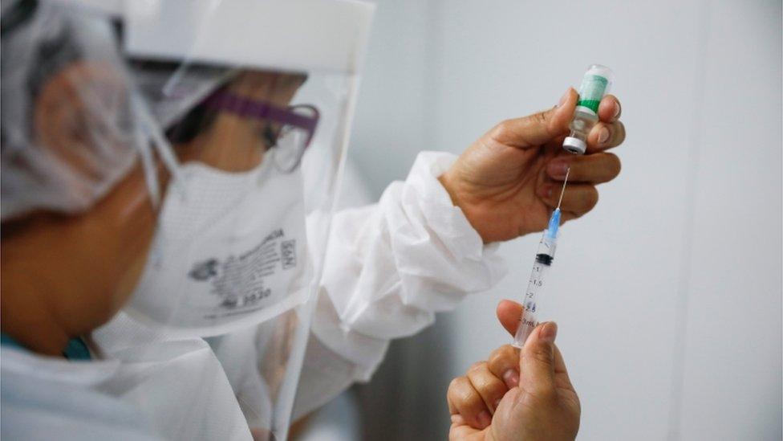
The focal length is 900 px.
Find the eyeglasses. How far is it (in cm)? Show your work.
Position in the image: (280, 127)
Endpoints: (215, 92), (310, 143)
Size in pixels = sqrt((310 - 215)**2 + (143 - 92)**2) = 108 px
Real size ~ 5.5 cm
Distance from the camera = focal length * real size / size in pixels = 900 * 5.5 / 108 = 45.8 cm
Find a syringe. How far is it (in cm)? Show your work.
Position in the image: (539, 275)
Endpoints: (518, 347), (568, 169)
Size in pixels = sqrt((568 - 518)**2 + (347 - 169)**2) = 185 px
Real size ~ 11.3 cm
Distance from the camera = focal length * real size / size in pixels = 900 * 11.3 / 185 = 55.0 cm
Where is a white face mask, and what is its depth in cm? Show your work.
Position in the image: (225, 251)
Endpoints: (159, 325), (298, 169)
Size in pixels = sqrt((298 - 159)**2 + (325 - 169)**2) = 209 px
Real size ~ 10.7 cm
Distance from the camera = focal length * real size / size in pixels = 900 * 10.7 / 209 = 46.1 cm
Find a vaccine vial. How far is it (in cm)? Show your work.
Position in the image: (588, 107)
Endpoints: (572, 153), (602, 66)
Size in pixels = sqrt((602 - 572)**2 + (153 - 66)**2) = 92 px
Real size ~ 5.4 cm
Distance from the camera = focal length * real size / size in pixels = 900 * 5.4 / 92 = 52.8 cm
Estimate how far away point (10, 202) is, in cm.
42.0
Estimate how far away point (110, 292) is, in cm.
45.0
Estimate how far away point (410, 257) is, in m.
0.620
